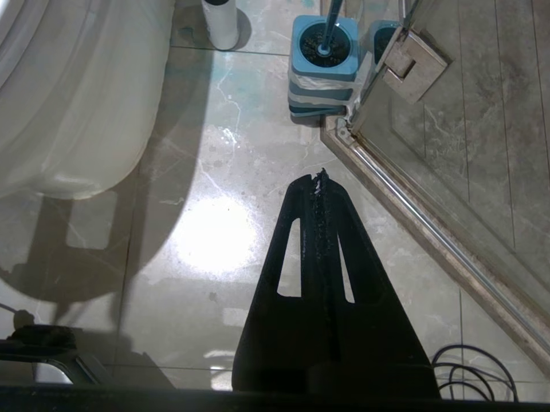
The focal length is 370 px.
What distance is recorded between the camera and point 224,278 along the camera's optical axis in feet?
2.087

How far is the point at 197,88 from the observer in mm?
717

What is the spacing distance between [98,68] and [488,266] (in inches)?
25.30

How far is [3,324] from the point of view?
2.007 feet

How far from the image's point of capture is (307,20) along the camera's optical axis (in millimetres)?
514

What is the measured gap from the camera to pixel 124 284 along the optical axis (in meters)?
0.630

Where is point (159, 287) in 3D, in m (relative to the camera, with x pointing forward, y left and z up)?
(0.631, 0.197, -0.140)

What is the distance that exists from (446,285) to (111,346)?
578 mm

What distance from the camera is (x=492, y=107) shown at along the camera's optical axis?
0.398 metres

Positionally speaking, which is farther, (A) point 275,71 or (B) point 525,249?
(A) point 275,71

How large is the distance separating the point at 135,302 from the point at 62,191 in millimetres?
221

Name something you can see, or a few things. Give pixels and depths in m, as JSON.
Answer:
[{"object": "white cylinder", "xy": [220, 22], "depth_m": 0.668}, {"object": "toilet bowl", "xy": [53, 114], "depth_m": 0.374}]

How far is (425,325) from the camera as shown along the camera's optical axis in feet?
2.027

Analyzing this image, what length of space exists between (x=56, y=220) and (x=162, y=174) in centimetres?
20.1

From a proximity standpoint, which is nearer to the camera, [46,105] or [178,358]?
[46,105]

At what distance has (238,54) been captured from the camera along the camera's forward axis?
73.7 centimetres

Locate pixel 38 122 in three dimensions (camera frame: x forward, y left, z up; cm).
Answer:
(35.6, 22.8, 8.0)

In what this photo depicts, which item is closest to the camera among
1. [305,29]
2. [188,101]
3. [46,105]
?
[46,105]
